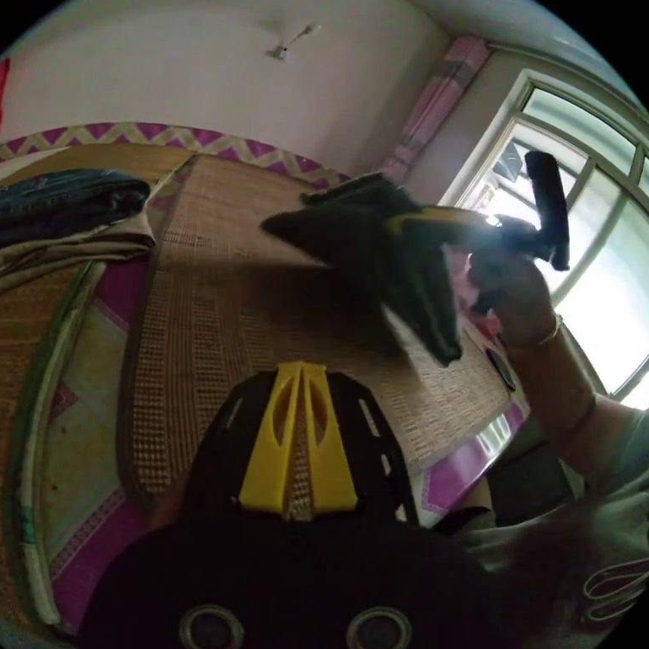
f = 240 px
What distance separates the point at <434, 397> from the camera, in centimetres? 47.8 centimetres
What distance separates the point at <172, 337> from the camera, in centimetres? 28.4 centimetres
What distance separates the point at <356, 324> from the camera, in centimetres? 53.6 centimetres
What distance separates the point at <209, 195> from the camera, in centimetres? 76.4 centimetres
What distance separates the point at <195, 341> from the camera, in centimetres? 29.9 centimetres
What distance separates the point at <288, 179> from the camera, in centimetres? 181.5 centimetres
